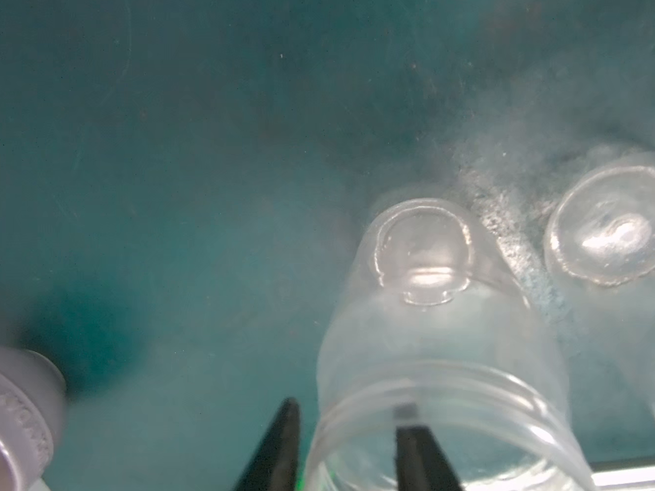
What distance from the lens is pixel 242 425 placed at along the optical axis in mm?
265

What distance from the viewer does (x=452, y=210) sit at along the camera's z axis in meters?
0.167

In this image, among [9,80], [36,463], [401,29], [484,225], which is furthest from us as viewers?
[36,463]

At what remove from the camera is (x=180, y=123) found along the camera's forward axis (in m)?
0.185

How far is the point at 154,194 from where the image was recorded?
20.5 cm

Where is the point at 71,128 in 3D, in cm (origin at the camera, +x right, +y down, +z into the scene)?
(-15.0, -6.5, 20.1)

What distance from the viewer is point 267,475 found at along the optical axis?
69 millimetres

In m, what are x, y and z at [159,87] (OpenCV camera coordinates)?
(-0.089, -0.079, 0.180)

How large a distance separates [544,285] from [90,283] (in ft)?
0.957

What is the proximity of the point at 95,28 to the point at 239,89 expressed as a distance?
0.270ft

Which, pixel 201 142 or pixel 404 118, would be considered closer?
pixel 404 118

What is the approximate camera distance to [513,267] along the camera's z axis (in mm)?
172

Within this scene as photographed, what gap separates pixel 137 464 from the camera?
31.6cm

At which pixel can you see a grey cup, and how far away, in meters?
(31, 389), 0.249 meters

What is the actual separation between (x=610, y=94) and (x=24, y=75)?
0.994 feet

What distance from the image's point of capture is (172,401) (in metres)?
0.272

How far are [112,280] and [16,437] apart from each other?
110 millimetres
